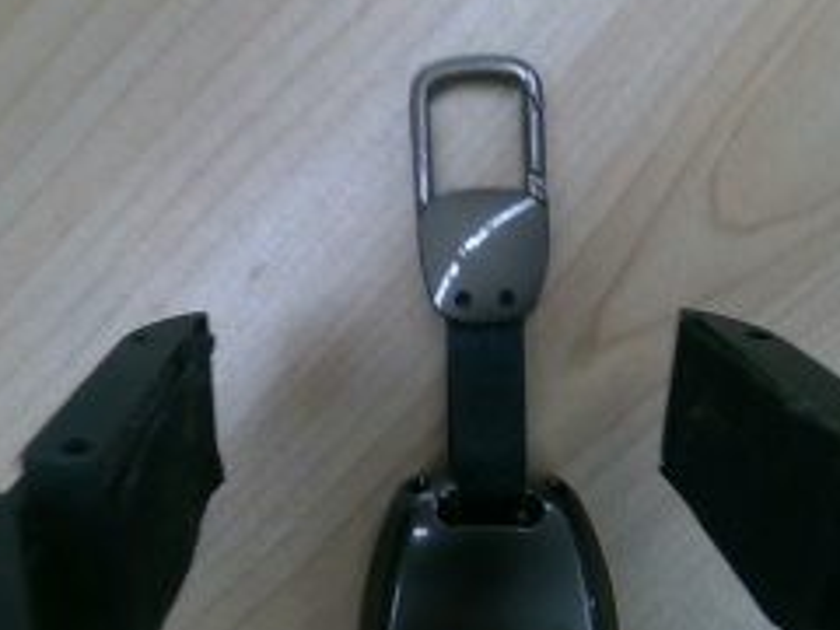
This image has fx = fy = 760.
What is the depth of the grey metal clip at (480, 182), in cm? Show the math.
Actual size ≈ 4.3 cm
Edges: (474, 61), (488, 320)
Size in pixels = √((488 - 474)² + (320 - 61)²) = 259 px
Distance = focal length × actual size / size in pixels = 760 × 4.3 / 259 = 12.6 cm
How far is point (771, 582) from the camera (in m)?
0.078
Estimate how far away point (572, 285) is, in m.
0.127
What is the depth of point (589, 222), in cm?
12.6
